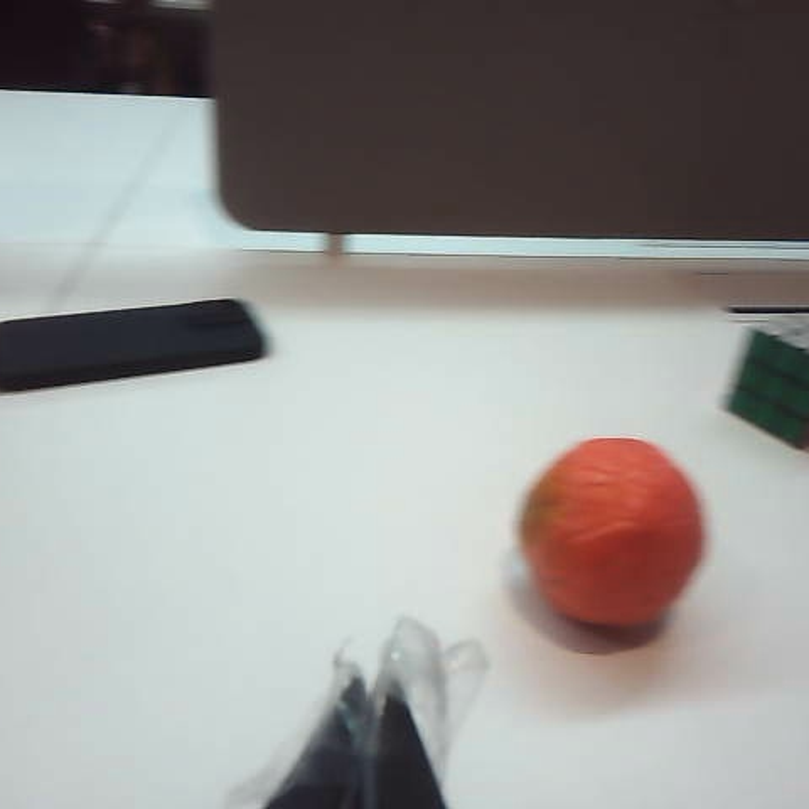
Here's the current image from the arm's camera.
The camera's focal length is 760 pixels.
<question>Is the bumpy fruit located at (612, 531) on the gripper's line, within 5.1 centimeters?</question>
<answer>No.</answer>
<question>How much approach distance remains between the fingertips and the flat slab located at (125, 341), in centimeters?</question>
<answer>37.7 centimeters.</answer>
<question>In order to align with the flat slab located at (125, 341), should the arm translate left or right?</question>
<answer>Left.</answer>
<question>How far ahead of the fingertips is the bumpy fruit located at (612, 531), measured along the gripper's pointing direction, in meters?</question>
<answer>0.158 meters.</answer>
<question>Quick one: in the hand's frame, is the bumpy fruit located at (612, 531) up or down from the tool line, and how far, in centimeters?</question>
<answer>9.6 centimeters down.</answer>
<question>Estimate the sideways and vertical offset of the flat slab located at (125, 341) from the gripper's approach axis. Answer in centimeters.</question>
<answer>19.6 centimeters left; 11.9 centimeters down.</answer>
